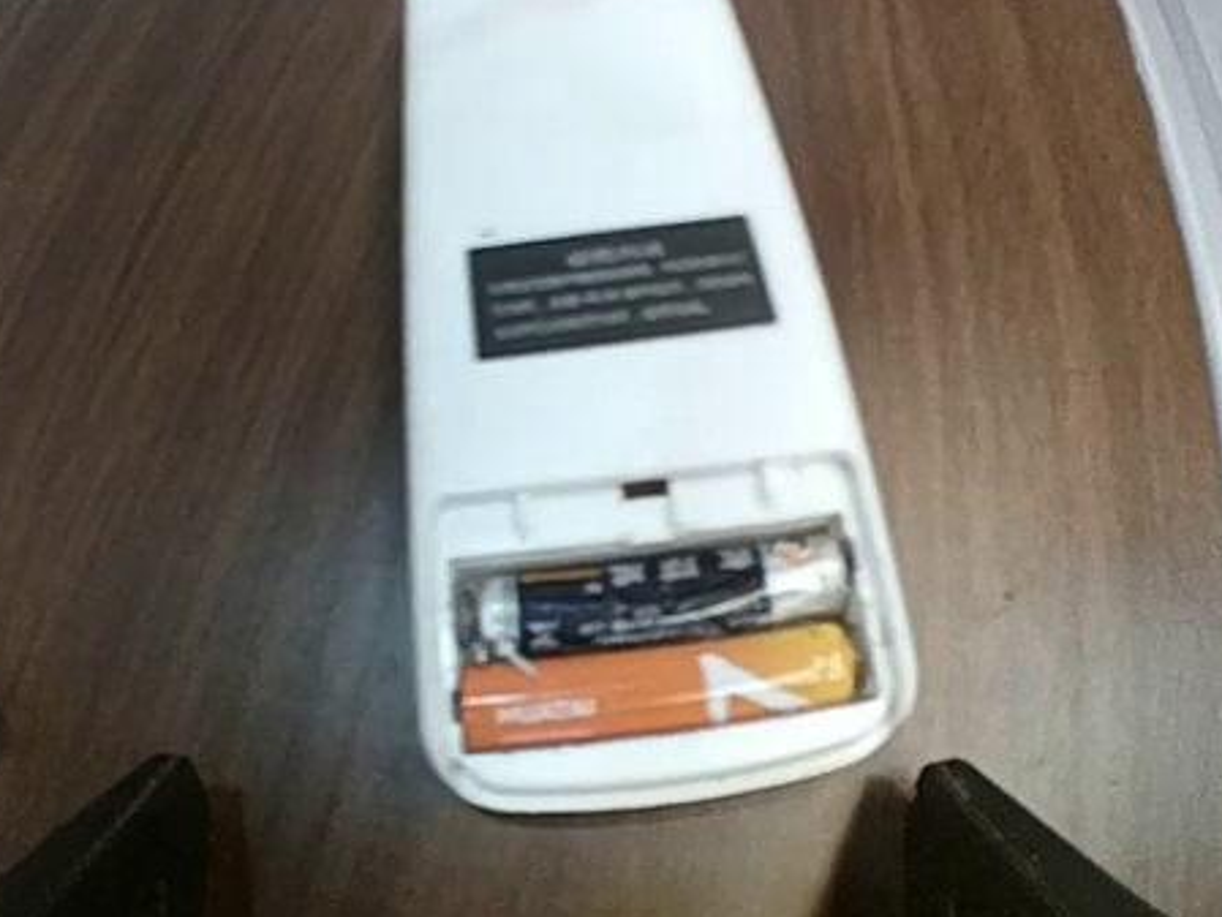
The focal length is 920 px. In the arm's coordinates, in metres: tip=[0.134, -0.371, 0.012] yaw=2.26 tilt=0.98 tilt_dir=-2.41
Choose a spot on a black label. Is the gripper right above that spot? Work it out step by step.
Black label: pixel (638, 284)
Where the gripper would land: (557, 819)
Offset right in the picture ≈ 0.010 m
Offset up in the picture ≈ 0.061 m
Picture right, in the arm's axes = (cos(yaw), sin(yaw)) = (cos(2.26), sin(2.26)) = (-0.636, 0.772)
Picture up, in the arm's axes = (-sin(yaw), cos(yaw)) = (-0.772, -0.636)
Move = offset right × picture right + offset up × picture up = 0.010 × (-0.636, 0.772) + 0.061 × (-0.772, -0.636) = (-0.053, -0.031) m
Target = tip + move = (0.134, -0.371) + (-0.053, -0.031) = (0.081, -0.402) m
Length of the move = √((-0.053)² + (-0.031)²) = 0.061 m
Lined up (within 0.02 m)? 0.061 ≥ 0.02, so no
